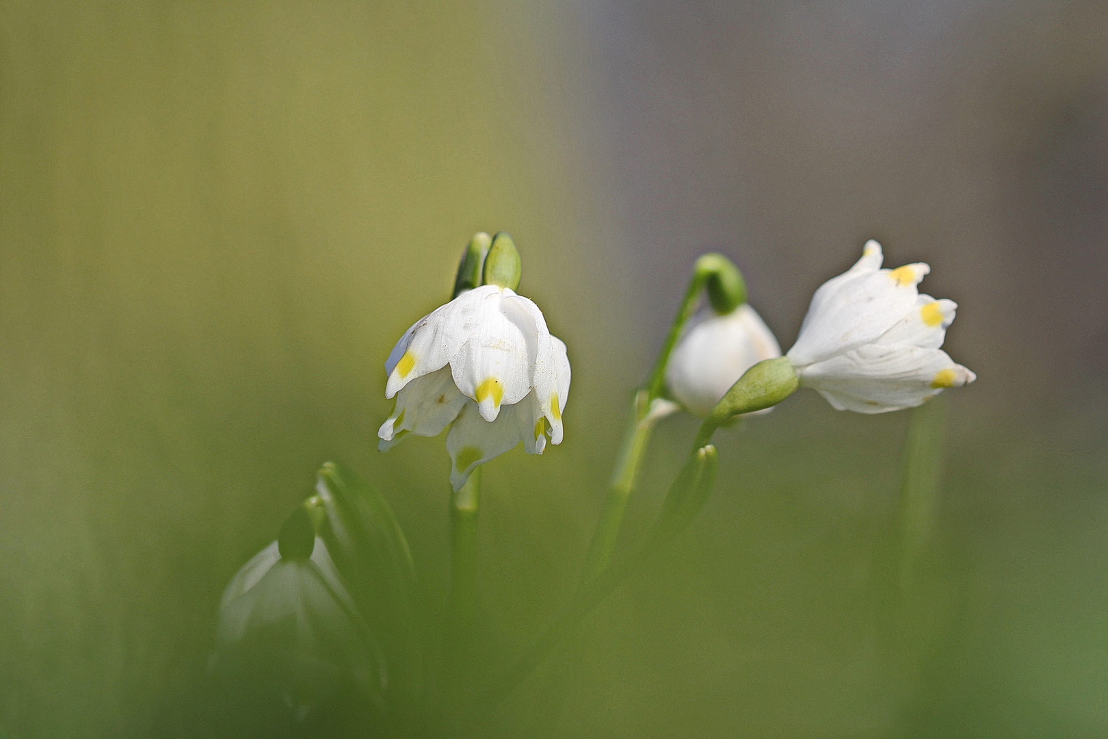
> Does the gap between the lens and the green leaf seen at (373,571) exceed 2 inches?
Yes.
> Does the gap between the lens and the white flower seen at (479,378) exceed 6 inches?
No.
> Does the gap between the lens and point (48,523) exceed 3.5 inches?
Yes.
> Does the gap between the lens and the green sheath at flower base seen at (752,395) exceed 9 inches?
No.
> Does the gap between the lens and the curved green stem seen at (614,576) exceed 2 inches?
Yes.
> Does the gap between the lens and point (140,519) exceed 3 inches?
Yes.
